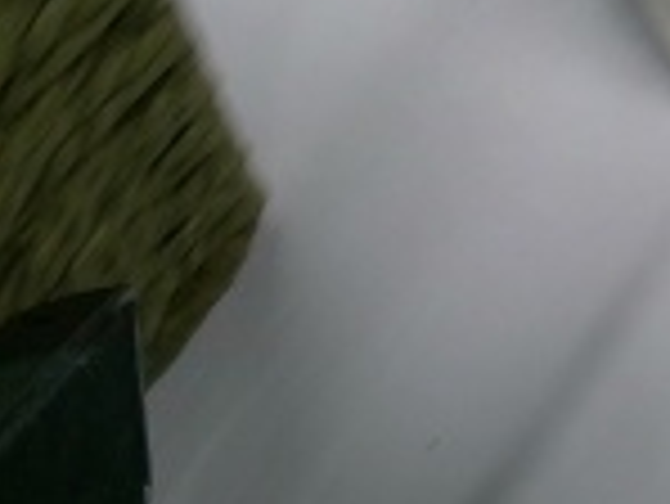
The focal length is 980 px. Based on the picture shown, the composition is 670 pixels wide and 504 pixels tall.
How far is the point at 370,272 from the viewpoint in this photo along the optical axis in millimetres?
167

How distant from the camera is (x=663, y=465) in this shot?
0.15 metres

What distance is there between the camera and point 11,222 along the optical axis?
0.10 meters

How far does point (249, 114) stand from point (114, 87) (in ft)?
0.23

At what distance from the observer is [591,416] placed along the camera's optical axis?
0.512 feet

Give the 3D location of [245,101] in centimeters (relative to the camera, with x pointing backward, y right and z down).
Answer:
(-17.7, -1.5, -2.6)

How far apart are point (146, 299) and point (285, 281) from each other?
0.099ft

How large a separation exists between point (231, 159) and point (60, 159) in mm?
40

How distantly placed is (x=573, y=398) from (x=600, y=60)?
0.06 meters

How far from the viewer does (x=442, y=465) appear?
0.515 feet

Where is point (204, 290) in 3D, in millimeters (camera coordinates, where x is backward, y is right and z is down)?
(-161, -21, 7)

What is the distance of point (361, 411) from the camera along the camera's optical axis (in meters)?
0.16

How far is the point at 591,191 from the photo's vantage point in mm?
166

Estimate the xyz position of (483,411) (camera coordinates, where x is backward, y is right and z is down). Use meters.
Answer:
(-0.158, 0.025, 0.027)

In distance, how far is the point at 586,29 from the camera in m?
0.17

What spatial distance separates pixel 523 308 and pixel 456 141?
0.03m

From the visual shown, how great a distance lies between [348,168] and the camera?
0.563 feet

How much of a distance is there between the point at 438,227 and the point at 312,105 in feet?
0.10
